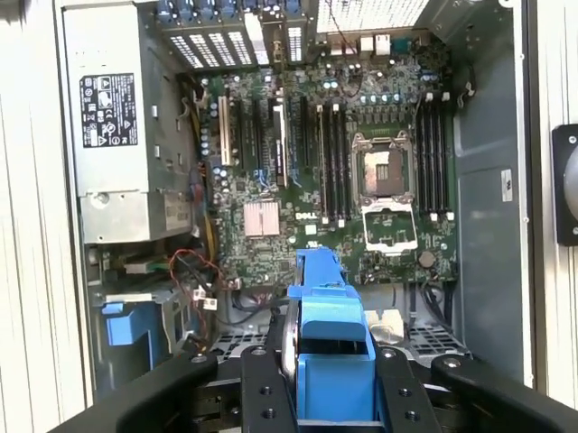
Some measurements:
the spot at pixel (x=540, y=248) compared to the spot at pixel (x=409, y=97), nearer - the spot at pixel (x=540, y=248)
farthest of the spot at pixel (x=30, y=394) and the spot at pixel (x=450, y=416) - the spot at pixel (x=30, y=394)
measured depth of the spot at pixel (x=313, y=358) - 10 cm
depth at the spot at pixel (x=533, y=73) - 30 cm
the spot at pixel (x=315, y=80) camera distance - 46 cm
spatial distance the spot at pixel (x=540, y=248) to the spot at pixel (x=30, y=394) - 67 cm
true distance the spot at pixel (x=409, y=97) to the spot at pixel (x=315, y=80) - 12 cm
